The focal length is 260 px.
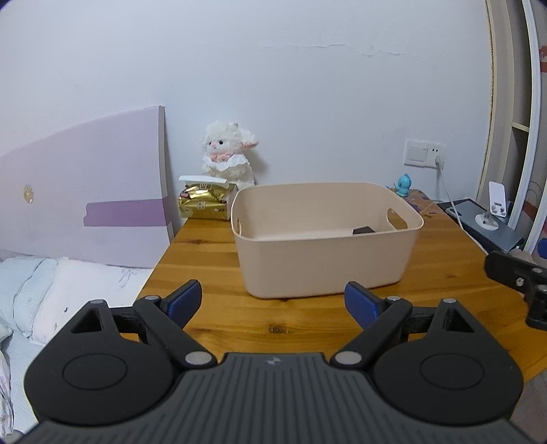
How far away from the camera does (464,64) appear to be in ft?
1.88

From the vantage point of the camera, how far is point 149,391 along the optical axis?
0.143ft

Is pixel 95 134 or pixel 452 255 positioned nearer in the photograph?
pixel 452 255

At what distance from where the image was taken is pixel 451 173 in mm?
771

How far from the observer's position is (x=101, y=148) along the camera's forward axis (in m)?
0.70

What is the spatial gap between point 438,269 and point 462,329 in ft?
1.44

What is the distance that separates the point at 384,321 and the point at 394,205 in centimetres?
42.0

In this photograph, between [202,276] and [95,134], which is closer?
[202,276]

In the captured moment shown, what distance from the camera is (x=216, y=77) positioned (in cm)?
66.5

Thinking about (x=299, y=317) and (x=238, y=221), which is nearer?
(x=299, y=317)

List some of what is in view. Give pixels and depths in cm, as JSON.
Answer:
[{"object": "white plush lamb", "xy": [229, 157], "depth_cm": 67.1}, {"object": "wooden table", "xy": [212, 252], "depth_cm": 50.2}, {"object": "gold foil packet", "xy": [204, 203], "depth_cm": 61.2}, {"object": "beige plastic bin", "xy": [324, 263], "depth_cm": 34.0}, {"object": "lilac headboard", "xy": [85, 191], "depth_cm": 74.0}, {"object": "small blue figurine", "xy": [404, 184], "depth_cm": 72.4}]

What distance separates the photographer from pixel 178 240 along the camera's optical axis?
0.54 metres

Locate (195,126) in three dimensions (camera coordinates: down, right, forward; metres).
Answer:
(-0.299, -0.246, 0.737)

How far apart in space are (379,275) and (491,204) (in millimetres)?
570

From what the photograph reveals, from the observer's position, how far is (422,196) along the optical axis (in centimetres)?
74.4

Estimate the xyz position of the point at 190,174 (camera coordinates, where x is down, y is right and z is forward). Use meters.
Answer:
(-0.161, -0.275, 0.810)

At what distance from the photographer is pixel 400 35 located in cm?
56.7

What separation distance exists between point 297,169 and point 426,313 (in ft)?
2.43
